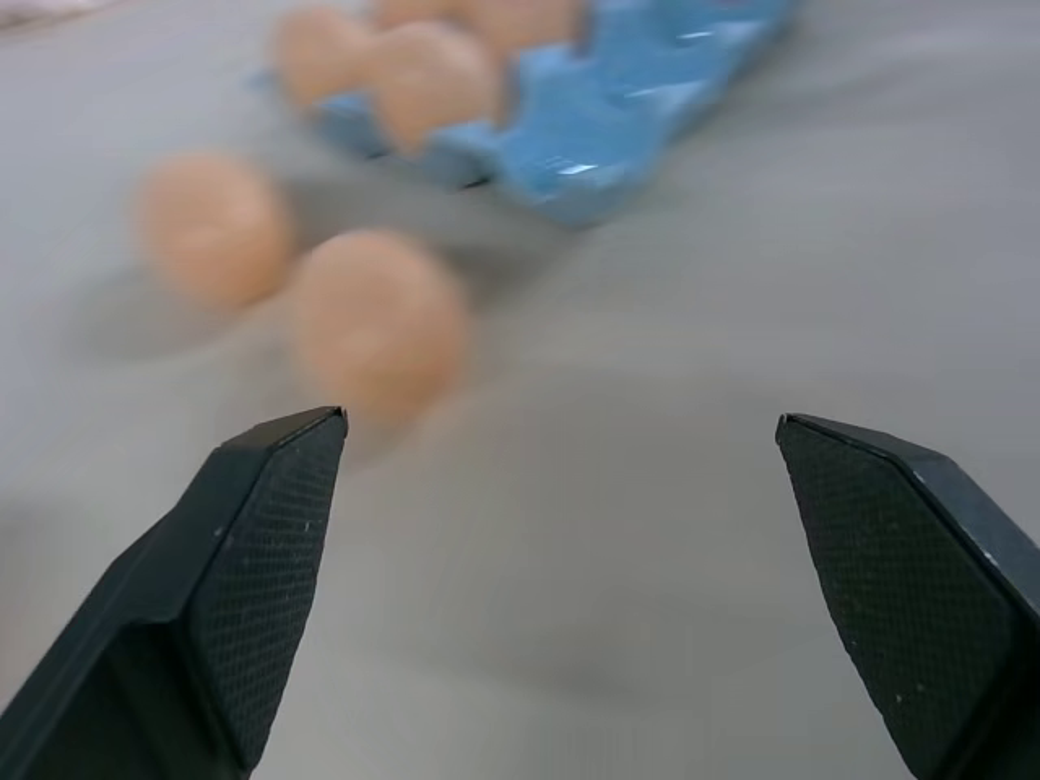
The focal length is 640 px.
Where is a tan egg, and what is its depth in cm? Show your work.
Pixel: (215, 218)
Edge pixels: (140, 229), (291, 229)
Span in the image = 291 − 140 = 151 px
Actual span ≈ 4.0 cm
Depth = focal length × actual span / span in the image = 640 × 4.0 / 151 = 17.0 cm
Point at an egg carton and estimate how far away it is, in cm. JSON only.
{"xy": [602, 109], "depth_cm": 19.6}
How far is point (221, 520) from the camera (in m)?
0.064
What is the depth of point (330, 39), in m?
0.207
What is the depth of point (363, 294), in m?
0.147
